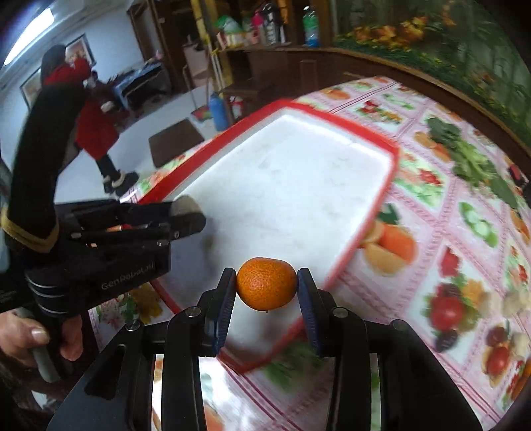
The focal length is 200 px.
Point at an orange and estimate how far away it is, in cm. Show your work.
Location: (266, 283)
Opposite edges: (236, 284), (297, 284)
Apparent span = 297 - 236 = 61 px
True span ≈ 3.4 cm
Distance = focal length * true span / apparent span = 200 * 3.4 / 61 = 11.1 cm
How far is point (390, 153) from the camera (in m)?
0.220
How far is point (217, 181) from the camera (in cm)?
23.8
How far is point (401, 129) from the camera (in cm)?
27.5
